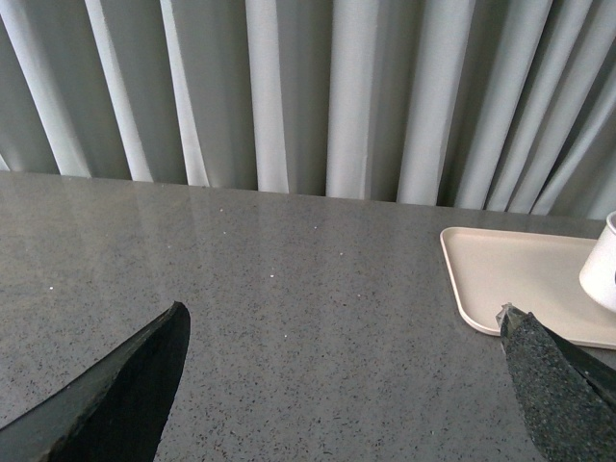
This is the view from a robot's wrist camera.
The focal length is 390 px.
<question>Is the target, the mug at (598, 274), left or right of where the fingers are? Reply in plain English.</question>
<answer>Aligning the TCP with the mug at (598, 274) requires a shift to the right.</answer>
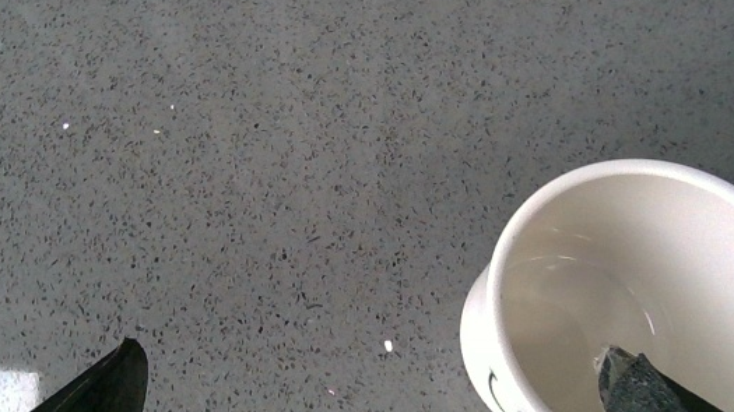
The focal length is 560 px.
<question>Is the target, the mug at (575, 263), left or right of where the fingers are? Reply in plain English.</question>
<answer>Aligning the TCP with the mug at (575, 263) requires a shift to the right.</answer>
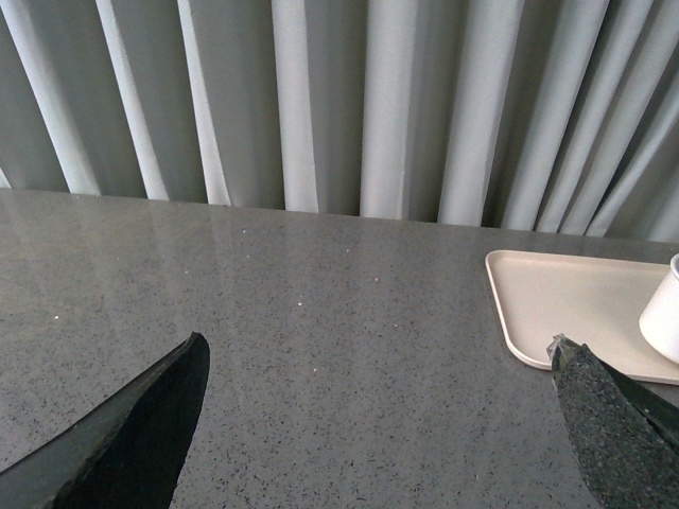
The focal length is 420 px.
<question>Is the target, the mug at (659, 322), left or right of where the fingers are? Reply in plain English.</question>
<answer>Aligning the TCP with the mug at (659, 322) requires a shift to the right.</answer>
